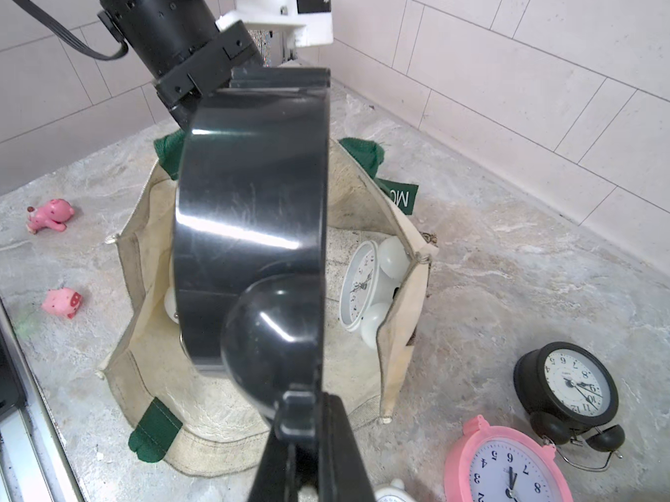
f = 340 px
1. If you numbered the white clock at 378,266 and the black alarm clock at 564,385 from right to left, which would get number 1: the white clock at 378,266 or the black alarm clock at 564,385?
The black alarm clock.
2. After mirroring the image top-to-bottom, which would appear higher, the white clock at 378,266 or the black alarm clock at 564,385?
The black alarm clock.
3. Using pixel coordinates with the origin at the top-left corner, does the black alarm clock at 564,385 have a smaller x value than the white clock at 378,266?
No.
4. Which way must the camera pan, left or right, for the pink clock at 501,468 to leave the frame without ever passing the middle?
Left.
5. If you crop this photo a little at a time from the top edge, which of the white clock at 378,266 or the black alarm clock at 564,385 gets cut off first?
The white clock.
6. To blur out the pink clock at 501,468 for privacy, which half of the image should I blur, right or left?
Right.
